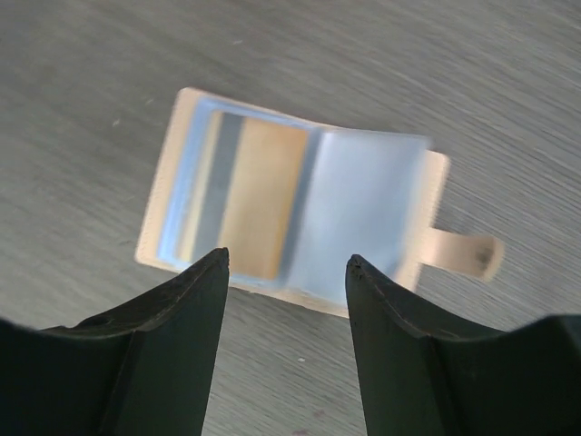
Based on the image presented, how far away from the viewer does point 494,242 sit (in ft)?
0.675

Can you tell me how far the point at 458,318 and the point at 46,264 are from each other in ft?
0.724

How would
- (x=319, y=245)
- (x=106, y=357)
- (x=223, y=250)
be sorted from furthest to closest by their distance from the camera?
1. (x=319, y=245)
2. (x=223, y=250)
3. (x=106, y=357)

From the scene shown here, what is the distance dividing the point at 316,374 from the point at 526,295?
0.431 feet

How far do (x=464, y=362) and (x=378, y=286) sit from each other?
0.181ft

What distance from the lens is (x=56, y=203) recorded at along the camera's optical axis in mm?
206

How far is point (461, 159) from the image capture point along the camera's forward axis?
20.7cm

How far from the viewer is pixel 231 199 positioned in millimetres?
203

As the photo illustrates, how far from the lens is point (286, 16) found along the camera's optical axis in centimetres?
20.7

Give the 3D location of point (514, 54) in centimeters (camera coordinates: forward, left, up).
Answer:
(20.7, -13.1, 9.6)

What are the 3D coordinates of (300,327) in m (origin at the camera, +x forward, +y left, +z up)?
(0.206, -0.005, -0.064)

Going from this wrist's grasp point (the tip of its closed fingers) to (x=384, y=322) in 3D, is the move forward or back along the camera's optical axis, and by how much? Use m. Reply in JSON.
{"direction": "back", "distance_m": 0.061}

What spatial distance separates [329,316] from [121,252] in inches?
5.01

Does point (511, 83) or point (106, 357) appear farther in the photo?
point (511, 83)

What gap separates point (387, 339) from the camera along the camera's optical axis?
87mm

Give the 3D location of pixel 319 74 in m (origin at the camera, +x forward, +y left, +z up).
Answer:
(0.207, -0.016, 0.084)

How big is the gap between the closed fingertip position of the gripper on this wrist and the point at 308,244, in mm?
55

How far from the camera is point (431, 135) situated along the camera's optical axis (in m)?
0.207

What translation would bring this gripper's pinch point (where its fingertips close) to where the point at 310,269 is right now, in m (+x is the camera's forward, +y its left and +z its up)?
(0.054, -0.013, -0.012)

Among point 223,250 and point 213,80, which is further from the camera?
point 213,80

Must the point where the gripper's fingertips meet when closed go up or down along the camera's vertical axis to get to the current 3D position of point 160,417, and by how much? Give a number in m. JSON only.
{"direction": "down", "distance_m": 0.026}

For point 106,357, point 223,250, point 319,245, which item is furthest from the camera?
point 319,245

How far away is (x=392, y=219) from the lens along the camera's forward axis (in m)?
0.204

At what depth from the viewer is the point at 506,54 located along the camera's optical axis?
20.7cm

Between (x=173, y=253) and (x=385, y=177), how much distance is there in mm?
130

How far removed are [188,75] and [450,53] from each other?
0.507 ft

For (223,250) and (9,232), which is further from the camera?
(9,232)
